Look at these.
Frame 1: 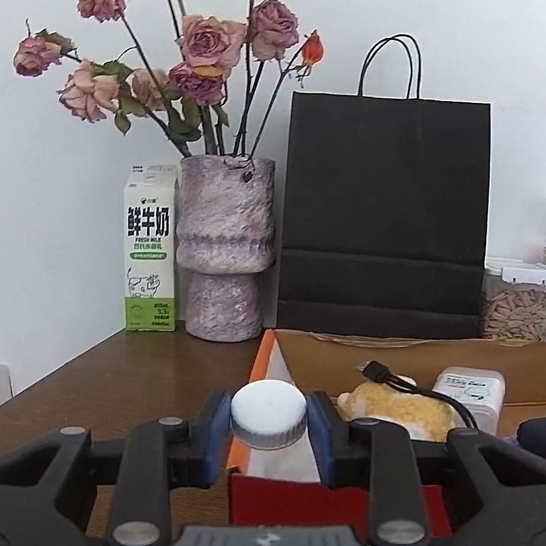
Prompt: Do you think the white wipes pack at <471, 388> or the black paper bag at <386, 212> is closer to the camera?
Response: the white wipes pack

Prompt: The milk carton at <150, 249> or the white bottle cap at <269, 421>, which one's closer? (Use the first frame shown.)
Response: the white bottle cap

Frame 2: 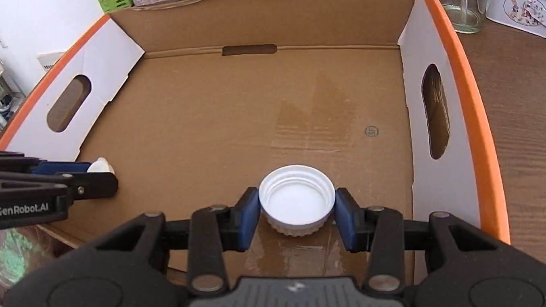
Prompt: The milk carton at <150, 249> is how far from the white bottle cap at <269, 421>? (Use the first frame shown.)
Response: about 51.3 cm

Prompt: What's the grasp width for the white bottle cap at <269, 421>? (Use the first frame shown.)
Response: about 2.2 cm

